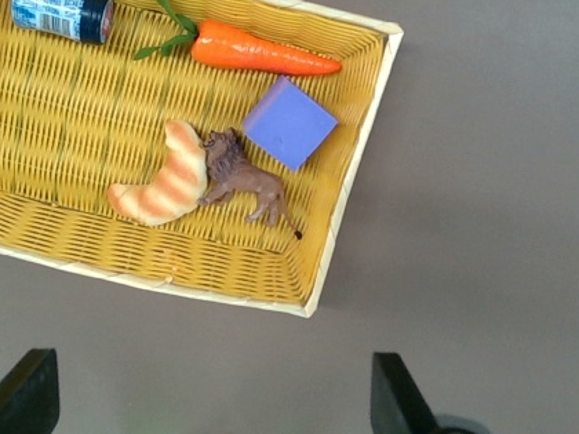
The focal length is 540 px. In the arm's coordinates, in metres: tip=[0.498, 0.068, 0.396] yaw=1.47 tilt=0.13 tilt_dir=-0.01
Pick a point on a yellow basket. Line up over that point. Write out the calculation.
Yellow basket: at (48, 119)
Spot straight below the gripper: (236, 140)
Gap right in the image: about -0.189 m
Gap up in the image: about 0.021 m
Image right, in the arm's axes = (cos(yaw), sin(yaw)) = (cos(1.47), sin(1.47)) = (0.101, 0.995)
Image up, in the arm's axes = (-sin(yaw), cos(yaw)) = (-0.995, 0.101)
Move = gap right * image right + gap up * image up = -0.189 * (0.101, 0.995) + 0.021 * (-0.995, 0.101) = (-0.040, -0.186) m
Target = tip + move = (0.498, 0.068) + (-0.040, -0.186) = (0.458, -0.118) m
Distance to move = sqrt((-0.040)^2 + (-0.186)^2) = 0.190 m
Lined up before the move (within 0.02 m)? 0.190 >= 0.02, so no
